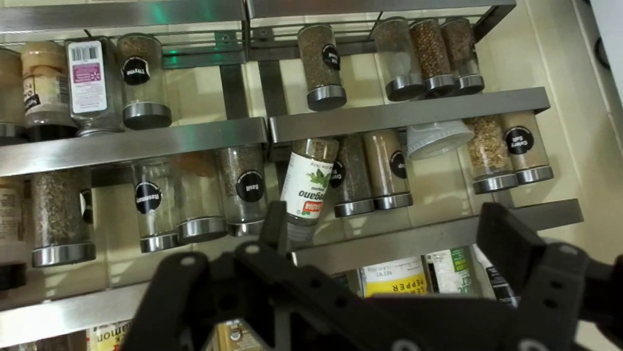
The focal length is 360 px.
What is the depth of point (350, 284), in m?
0.37
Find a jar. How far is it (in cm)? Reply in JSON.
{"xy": [321, 60], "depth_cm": 39.1}
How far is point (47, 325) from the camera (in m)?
0.27
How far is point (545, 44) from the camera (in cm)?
51.8
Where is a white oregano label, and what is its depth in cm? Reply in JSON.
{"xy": [308, 174], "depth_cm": 34.0}
